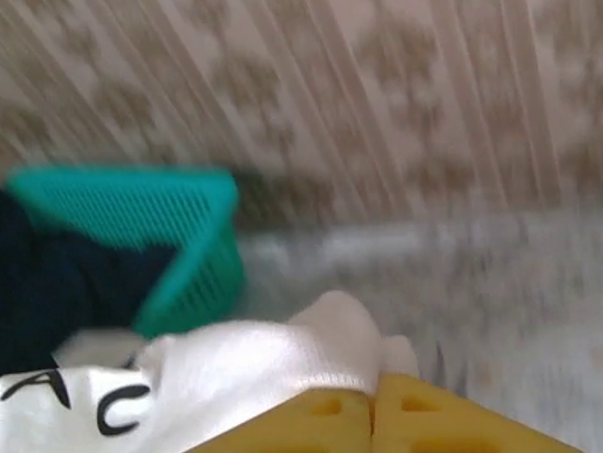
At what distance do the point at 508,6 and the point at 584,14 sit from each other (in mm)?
53

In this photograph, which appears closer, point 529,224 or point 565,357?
point 565,357

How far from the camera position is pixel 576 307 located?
1.383ft

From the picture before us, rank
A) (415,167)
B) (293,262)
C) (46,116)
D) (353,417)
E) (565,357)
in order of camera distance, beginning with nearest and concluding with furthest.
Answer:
(353,417) → (565,357) → (415,167) → (293,262) → (46,116)

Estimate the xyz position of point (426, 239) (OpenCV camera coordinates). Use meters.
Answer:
(0.112, 0.011, 0.525)

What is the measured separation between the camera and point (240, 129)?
1.862ft

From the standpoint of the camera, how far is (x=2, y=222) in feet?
2.175

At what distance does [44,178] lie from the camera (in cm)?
66.5

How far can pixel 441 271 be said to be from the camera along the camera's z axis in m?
0.494

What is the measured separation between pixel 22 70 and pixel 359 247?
0.369m

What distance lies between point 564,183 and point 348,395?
0.478 metres

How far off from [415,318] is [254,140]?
229mm

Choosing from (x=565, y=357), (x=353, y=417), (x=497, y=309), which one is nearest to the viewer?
(x=353, y=417)

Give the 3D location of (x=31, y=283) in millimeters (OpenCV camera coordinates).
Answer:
(-277, 57, 647)

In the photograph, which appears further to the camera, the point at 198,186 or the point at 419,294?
the point at 198,186

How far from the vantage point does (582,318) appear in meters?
0.414

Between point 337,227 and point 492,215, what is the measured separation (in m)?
0.152

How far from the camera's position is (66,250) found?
0.676m

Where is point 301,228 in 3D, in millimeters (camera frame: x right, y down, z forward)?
(1, 2, 611)

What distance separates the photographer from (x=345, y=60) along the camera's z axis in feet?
1.552

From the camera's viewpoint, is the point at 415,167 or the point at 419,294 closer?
the point at 419,294

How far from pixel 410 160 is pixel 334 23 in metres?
0.148

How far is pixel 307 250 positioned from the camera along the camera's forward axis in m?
0.579
